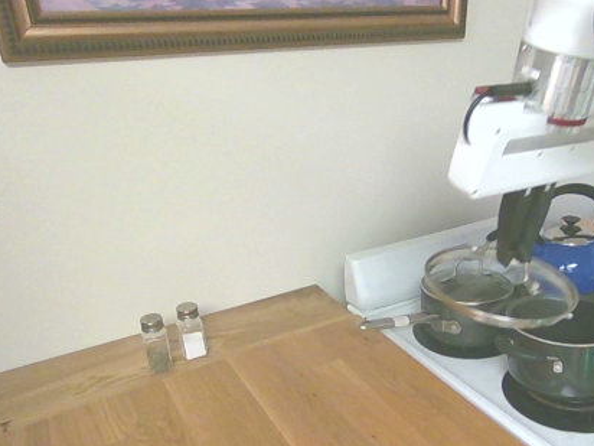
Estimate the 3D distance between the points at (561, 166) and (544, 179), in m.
0.022
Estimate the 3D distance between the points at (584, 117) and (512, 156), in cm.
7.7
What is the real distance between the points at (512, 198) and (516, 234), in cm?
4.1
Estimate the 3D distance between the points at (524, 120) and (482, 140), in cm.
4.3
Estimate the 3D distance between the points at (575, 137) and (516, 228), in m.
0.103
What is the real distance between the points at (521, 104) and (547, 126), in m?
0.032
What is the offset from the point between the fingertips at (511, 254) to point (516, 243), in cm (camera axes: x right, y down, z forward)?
-0.1, -1.1, -2.5
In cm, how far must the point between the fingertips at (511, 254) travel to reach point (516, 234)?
3.9
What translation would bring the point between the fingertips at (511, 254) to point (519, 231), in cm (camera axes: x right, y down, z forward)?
0.0, -2.3, -3.4
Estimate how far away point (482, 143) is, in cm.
49.0
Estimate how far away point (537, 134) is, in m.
0.520
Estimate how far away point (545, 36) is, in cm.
47.6
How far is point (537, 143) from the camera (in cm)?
52.7
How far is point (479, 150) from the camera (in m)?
0.493
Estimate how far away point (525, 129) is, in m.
0.504
